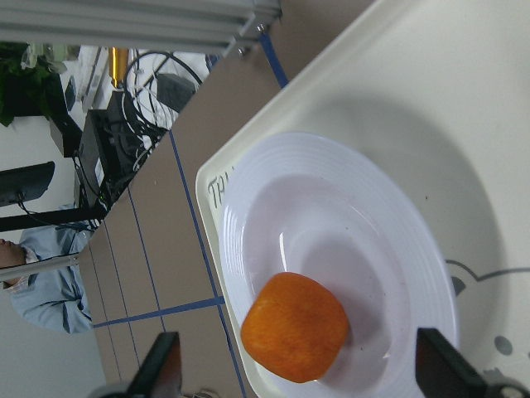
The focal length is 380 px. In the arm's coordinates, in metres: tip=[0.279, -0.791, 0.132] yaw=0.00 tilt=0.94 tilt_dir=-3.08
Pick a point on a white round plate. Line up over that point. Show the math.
White round plate: pixel (311, 209)
Where the gripper would land: (426, 286)
Error right in the image ~ -0.112 m
Error up in the image ~ 0.028 m
Image right, in the arm's axes = (cos(yaw), sin(yaw)) = (cos(0.00), sin(0.00)) = (1.000, 0.000)
Image up, in the arm's axes = (-sin(yaw), cos(yaw)) = (0.000, 1.000)
Move = error right * image right + error up * image up = -0.112 * (1.000, 0.000) + 0.028 * (0.000, 1.000) = (-0.112, 0.028) m
Goal = tip + move = (0.279, -0.791) + (-0.112, 0.028) = (0.167, -0.763) m
Length of the move = sqrt((-0.112)**2 + 0.028**2) = 0.115 m
Already lined up (within 0.02 m)? 0.115 >= 0.02, so no
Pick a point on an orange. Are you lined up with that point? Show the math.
Orange: pixel (295, 327)
Where the gripper would land: (426, 286)
Error right in the image ~ -0.077 m
Error up in the image ~ -0.045 m
Image right, in the arm's axes = (cos(yaw), sin(yaw)) = (cos(0.00), sin(0.00)) = (1.000, 0.000)
Image up, in the arm's axes = (-sin(yaw), cos(yaw)) = (0.000, 1.000)
Move = error right * image right + error up * image up = -0.077 * (1.000, 0.000) + (-0.045) * (0.000, 1.000) = (-0.077, -0.045) m
Goal = tip + move = (0.279, -0.791) + (-0.077, -0.045) = (0.202, -0.836) m
Length of the move = sqrt((-0.077)**2 + (-0.045)**2) = 0.089 m
Lined up (within 0.02 m)? 0.089 >= 0.02, so no
